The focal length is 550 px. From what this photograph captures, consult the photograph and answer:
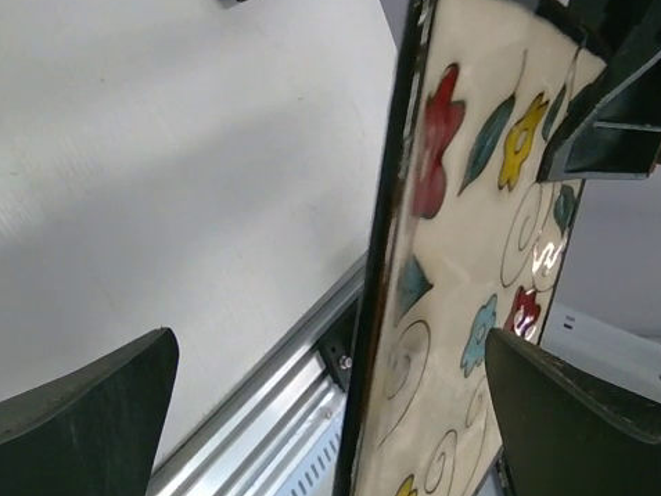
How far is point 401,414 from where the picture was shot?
15.7 centimetres

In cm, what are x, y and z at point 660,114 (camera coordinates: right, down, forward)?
(15.4, -6.2, 25.4)

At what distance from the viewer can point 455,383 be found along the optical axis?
19.9 centimetres

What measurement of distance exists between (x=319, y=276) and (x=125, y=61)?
0.863 ft

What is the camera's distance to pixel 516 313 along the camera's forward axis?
0.805 feet

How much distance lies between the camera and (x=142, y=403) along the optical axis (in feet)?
0.40

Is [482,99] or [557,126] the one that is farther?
[557,126]

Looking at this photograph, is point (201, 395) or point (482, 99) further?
point (201, 395)

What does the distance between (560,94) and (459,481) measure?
0.536 feet

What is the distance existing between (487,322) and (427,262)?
8.6cm

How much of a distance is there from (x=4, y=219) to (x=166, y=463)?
0.681ft

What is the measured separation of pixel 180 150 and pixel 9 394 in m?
0.22

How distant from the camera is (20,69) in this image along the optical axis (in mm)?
357

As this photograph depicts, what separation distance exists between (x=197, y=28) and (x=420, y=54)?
43.0 cm

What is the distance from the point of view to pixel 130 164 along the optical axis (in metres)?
0.41

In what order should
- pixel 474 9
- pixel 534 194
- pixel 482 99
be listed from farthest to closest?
pixel 534 194 > pixel 482 99 > pixel 474 9

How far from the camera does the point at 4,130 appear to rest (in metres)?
0.34

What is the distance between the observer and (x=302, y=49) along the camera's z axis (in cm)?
57.3

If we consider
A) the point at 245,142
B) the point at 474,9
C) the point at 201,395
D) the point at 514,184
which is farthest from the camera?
the point at 245,142

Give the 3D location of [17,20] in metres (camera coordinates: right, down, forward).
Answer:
(-0.203, -0.148, 0.359)

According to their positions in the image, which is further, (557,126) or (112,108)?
(112,108)

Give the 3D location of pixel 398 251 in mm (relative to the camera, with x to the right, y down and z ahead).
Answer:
(13, 1, 105)

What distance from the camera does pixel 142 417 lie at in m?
0.12
